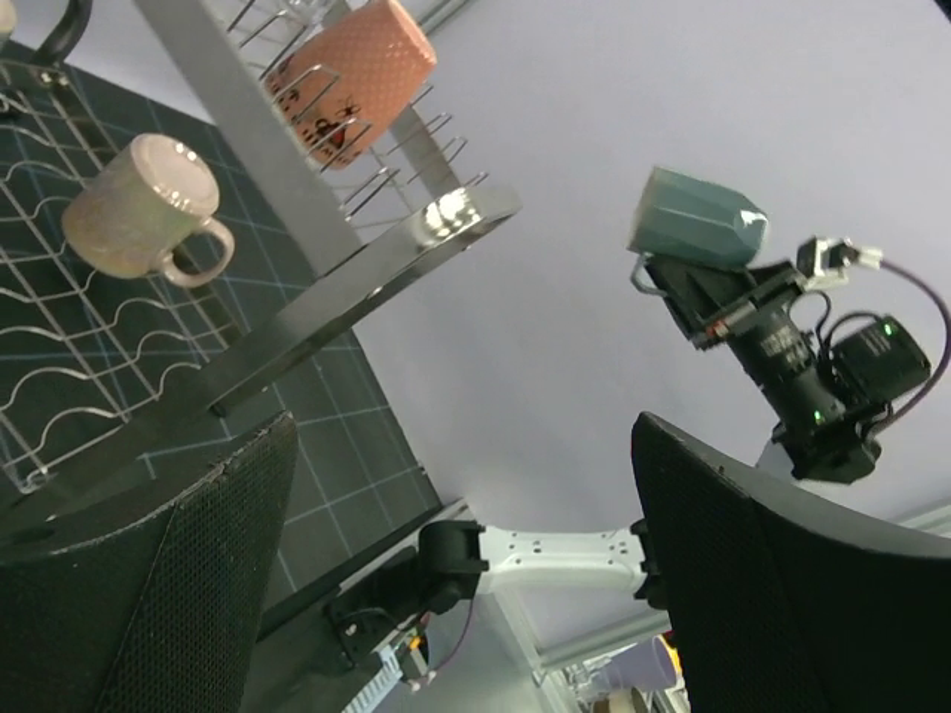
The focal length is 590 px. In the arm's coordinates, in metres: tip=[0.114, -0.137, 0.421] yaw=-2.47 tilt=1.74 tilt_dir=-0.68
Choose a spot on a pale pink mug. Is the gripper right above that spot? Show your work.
Pale pink mug: pixel (354, 75)
Spot straight below the gripper: left of the picture
Error right in the picture ≈ -0.075 m (measured parallel to the ground, though from here the point appears right of the landing spot)
Error up in the picture ≈ 0.241 m
Picture right, in the arm's axes = (cos(yaw), sin(yaw)) = (cos(-2.47), sin(-2.47)) = (-0.783, -0.622)
Picture up, in the arm's axes = (-sin(yaw), cos(yaw)) = (0.622, -0.783)
Move = error right × picture right + error up × picture up = -0.075 × (-0.783, -0.622) + 0.241 × (0.622, -0.783) = (0.209, -0.142) m
Goal = tip + move = (0.114, -0.137) + (0.209, -0.142) = (0.323, -0.279) m
Length of the move = √(0.209² + (-0.142)²) = 0.253 m
Lined up (within 0.02 m)? 0.253 ≥ 0.02, so no
